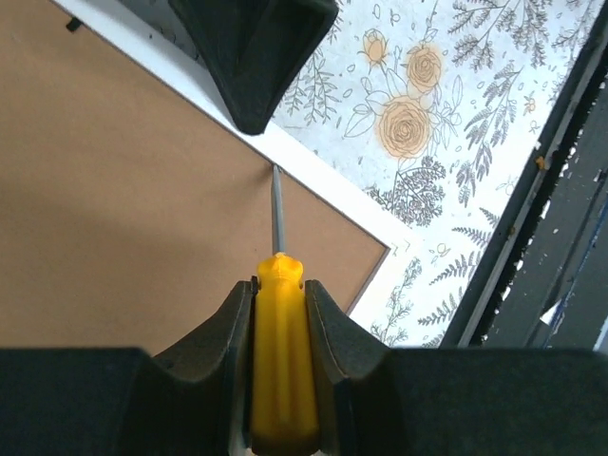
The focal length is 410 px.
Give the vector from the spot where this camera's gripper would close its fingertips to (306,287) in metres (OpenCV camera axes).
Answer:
(0.008, -0.001, -0.018)

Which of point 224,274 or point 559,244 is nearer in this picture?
point 224,274

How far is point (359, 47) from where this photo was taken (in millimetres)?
259

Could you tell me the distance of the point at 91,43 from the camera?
0.19 metres

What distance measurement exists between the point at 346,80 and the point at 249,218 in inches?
4.31

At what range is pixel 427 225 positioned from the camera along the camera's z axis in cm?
29.4

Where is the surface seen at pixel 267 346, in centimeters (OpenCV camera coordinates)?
(-1.0, 3.1, 10.7)

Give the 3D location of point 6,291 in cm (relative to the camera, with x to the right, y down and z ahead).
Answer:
(-14.3, 3.0, 18.9)

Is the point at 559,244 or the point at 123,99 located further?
the point at 559,244

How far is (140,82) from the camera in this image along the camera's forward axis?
0.651 feet

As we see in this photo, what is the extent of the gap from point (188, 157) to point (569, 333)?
13.74 inches

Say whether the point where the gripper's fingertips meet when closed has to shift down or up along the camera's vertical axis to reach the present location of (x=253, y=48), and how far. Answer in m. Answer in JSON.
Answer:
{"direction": "up", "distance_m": 0.098}

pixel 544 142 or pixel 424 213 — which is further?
pixel 544 142

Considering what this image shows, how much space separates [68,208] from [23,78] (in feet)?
0.20

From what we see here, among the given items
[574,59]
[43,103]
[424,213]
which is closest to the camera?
[43,103]

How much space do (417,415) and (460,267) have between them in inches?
11.79

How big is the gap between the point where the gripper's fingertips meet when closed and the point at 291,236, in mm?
90

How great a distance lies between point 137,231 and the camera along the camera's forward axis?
0.21 meters

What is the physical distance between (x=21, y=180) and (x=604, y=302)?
44.7 centimetres

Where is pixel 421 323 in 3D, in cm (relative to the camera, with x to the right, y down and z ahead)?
(8.7, 7.1, 30.4)

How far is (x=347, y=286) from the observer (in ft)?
0.84

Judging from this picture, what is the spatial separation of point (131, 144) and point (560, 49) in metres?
0.32

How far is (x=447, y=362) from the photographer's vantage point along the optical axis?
3.4 centimetres

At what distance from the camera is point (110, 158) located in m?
0.20

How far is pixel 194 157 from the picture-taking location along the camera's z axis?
212 millimetres

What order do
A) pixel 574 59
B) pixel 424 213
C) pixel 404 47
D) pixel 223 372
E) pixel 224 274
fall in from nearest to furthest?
pixel 223 372 < pixel 224 274 < pixel 404 47 < pixel 424 213 < pixel 574 59

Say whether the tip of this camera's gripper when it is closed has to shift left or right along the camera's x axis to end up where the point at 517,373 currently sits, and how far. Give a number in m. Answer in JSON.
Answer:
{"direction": "right", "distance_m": 0.024}
